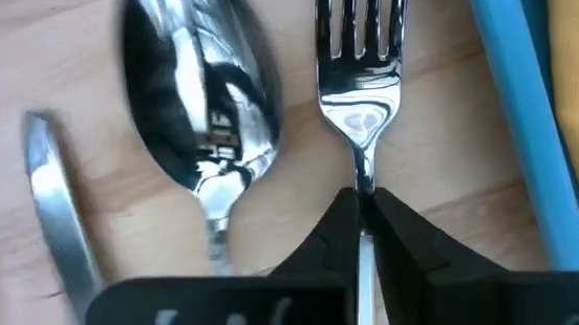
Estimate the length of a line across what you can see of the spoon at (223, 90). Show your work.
Physical size: about 4.1 cm
Opposite edges: (136, 124), (274, 72)
Size in pixels = sqrt((274 - 136)^2 + (124 - 72)^2) = 147 px
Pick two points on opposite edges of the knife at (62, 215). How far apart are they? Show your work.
Physical size: about 1.2 cm
Opposite edges: (38, 222), (78, 211)
Size in pixels = sqrt((78 - 38)^2 + (222 - 211)^2) = 41 px
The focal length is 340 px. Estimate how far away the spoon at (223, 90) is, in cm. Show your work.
Distance from the camera = focal length * physical size / size in pixels = 340 * 4.1 / 147 = 9.5 cm
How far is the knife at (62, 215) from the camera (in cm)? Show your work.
Distance from the camera = focal length * physical size / size in pixels = 340 * 1.2 / 41 = 10.0 cm
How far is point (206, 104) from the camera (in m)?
0.094
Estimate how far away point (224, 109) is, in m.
0.095
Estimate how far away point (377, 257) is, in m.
0.092
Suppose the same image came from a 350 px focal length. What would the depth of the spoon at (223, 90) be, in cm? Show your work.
Distance from the camera = focal length * physical size / size in pixels = 350 * 4.1 / 147 = 9.8 cm
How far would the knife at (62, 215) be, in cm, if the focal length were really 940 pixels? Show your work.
Distance from the camera = focal length * physical size / size in pixels = 940 * 1.2 / 41 = 27.5 cm
